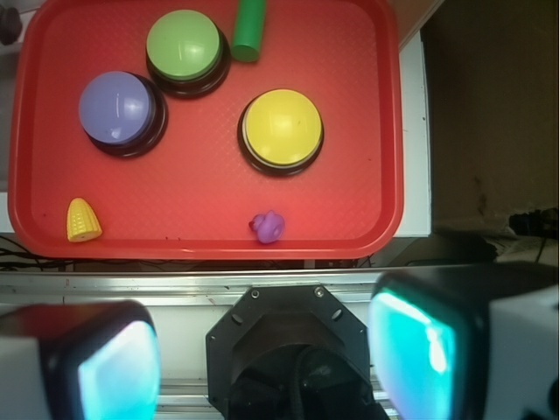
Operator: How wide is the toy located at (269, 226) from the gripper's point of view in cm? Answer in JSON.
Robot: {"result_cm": 3.0}
